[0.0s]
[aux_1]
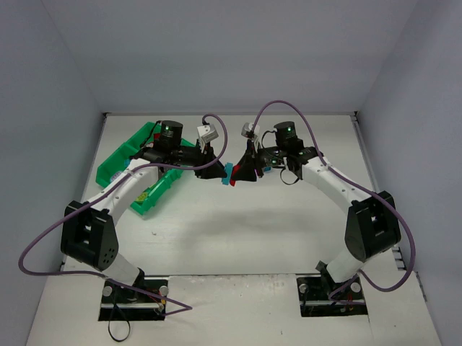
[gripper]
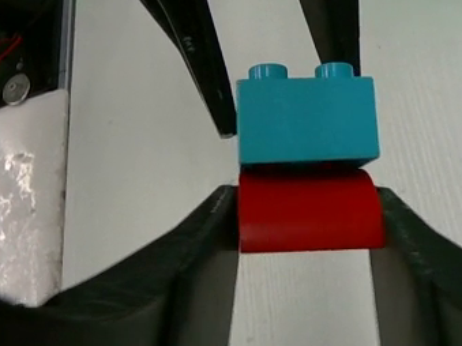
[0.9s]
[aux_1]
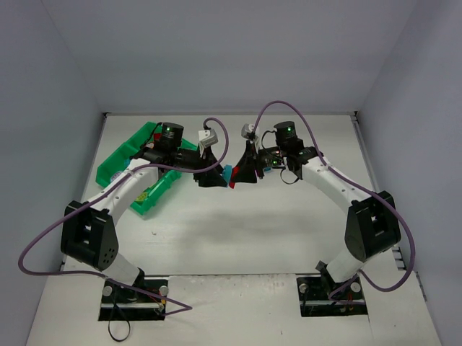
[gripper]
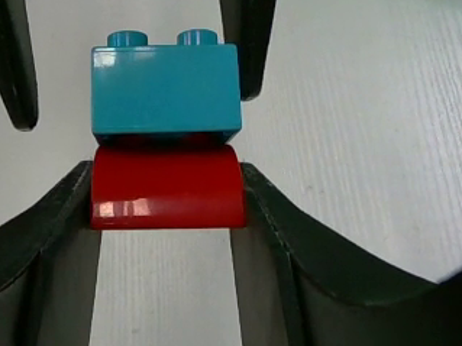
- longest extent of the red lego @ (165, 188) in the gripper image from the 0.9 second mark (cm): 3
